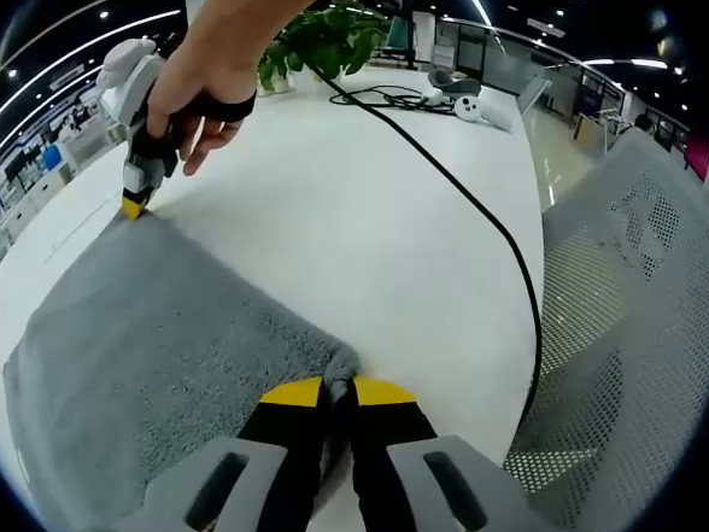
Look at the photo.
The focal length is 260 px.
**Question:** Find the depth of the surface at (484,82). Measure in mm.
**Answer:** ~4669 mm.

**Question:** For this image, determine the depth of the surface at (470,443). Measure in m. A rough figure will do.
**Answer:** ~0.10 m.

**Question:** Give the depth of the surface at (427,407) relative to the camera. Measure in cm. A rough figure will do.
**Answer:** ~12 cm.

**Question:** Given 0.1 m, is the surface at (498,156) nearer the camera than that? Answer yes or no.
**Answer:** No.

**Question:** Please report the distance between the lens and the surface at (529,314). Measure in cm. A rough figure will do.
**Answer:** ~15 cm.

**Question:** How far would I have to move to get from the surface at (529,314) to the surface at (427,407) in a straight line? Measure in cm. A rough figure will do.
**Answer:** ~10 cm.

